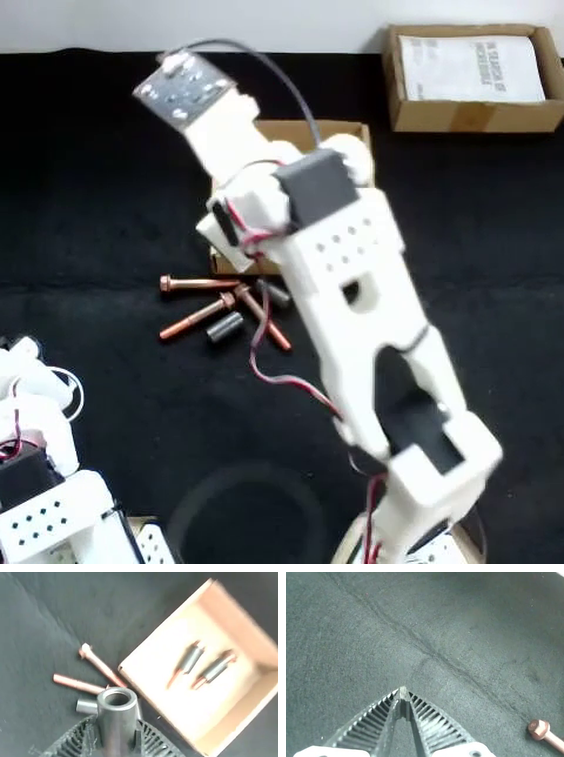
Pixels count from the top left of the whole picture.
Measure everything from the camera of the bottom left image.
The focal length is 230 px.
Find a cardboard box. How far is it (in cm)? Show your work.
Position in the image: (173, 709)
Edges: (163, 622), (256, 715)
Size in the image = √((256 - 163)² + (715 - 622)²) = 132 px
True size ≈ 15.7 cm
Distance from the camera = focal length · true size / size in the image = 230 · 15.7 / 132 = 27.4 cm
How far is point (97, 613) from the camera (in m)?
0.311
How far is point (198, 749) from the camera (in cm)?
27.7
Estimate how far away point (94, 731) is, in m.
0.119
